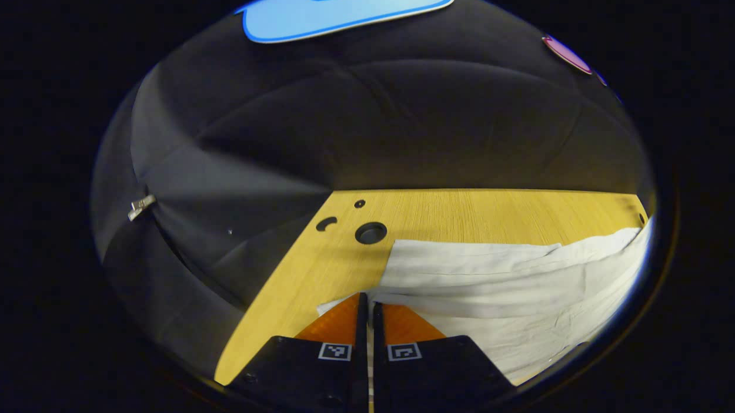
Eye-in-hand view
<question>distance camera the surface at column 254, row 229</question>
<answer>0.441 meters</answer>
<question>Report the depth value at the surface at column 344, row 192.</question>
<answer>0.446 meters</answer>
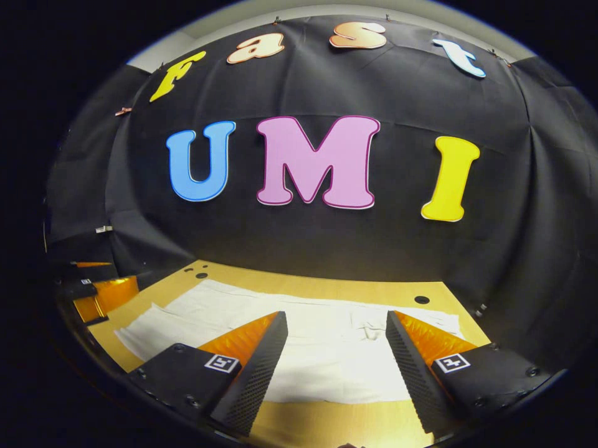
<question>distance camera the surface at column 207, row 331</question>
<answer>0.420 meters</answer>
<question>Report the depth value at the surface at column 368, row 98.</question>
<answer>0.436 meters</answer>
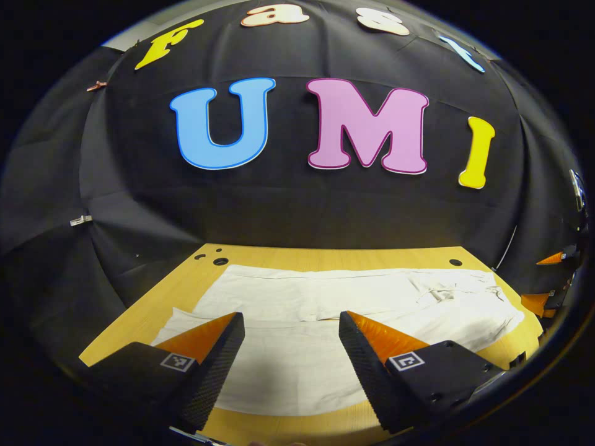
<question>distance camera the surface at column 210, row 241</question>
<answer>0.701 meters</answer>
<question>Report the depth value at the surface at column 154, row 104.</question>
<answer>0.390 meters</answer>
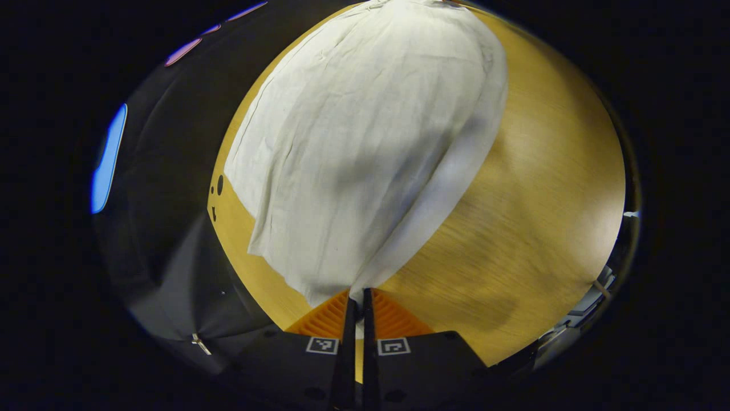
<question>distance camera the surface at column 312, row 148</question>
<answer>0.150 meters</answer>
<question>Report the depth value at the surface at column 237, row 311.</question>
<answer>0.380 meters</answer>
